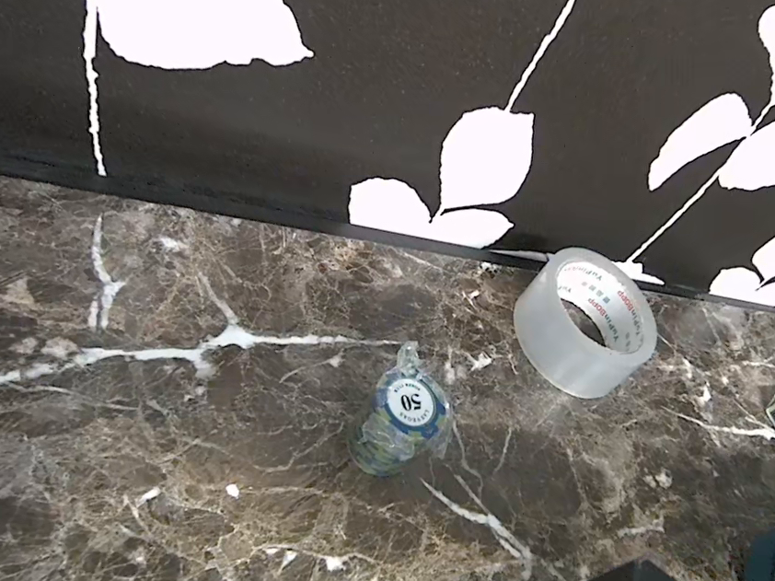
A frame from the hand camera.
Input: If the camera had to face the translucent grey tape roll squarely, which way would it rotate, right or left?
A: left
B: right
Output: B
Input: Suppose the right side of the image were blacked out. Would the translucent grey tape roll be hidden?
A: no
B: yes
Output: B
